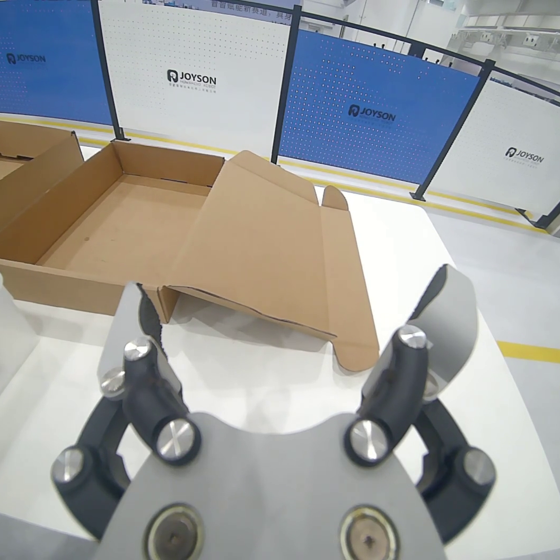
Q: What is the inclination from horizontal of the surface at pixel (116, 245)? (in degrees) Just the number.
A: 0
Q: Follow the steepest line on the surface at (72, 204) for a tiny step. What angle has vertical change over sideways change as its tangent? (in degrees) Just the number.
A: 86
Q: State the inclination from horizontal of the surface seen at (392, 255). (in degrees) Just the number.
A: 0
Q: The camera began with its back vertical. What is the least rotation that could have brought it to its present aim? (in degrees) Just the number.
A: 49
